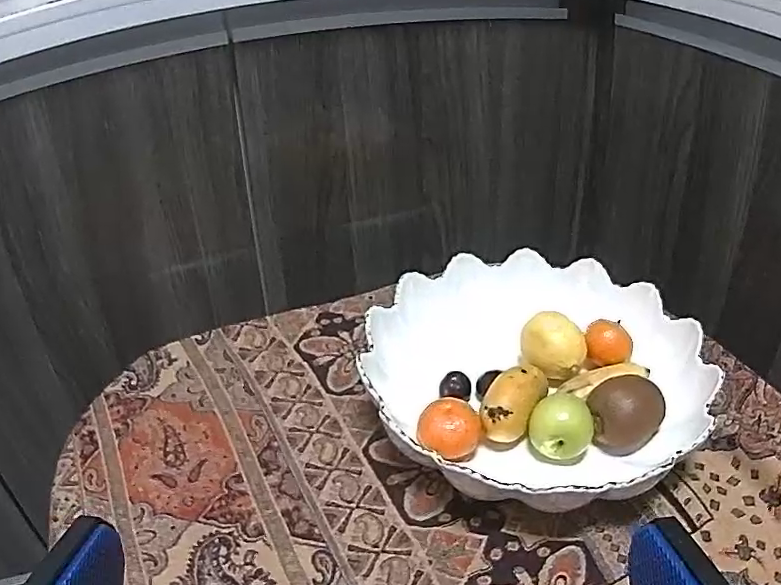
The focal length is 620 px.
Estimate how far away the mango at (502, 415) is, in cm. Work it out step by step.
Real size ≈ 6.6 cm
Endpoints: (487, 443), (529, 366)
Size in the image = √((529 − 487)² + (443 − 366)²) = 88 px
Depth = focal length × real size / size in the image = 620 × 6.6 / 88 = 46.5 cm
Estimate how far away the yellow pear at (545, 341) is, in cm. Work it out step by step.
Real size ≈ 6.2 cm
Endpoints: (523, 328), (586, 366)
Size in the image = √((586 − 523)² + (366 − 328)²) = 74 px
Depth = focal length × real size / size in the image = 620 × 6.2 / 74 = 51.9 cm
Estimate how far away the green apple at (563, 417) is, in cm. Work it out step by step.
Real size ≈ 5.1 cm
Endpoints: (552, 462), (569, 394)
Size in the image = √((569 − 552)² + (462 − 394)²) = 70 px
Depth = focal length × real size / size in the image = 620 × 5.1 / 70 = 45.2 cm
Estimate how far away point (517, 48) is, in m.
0.641
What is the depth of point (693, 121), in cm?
56.6
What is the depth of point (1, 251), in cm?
54.0
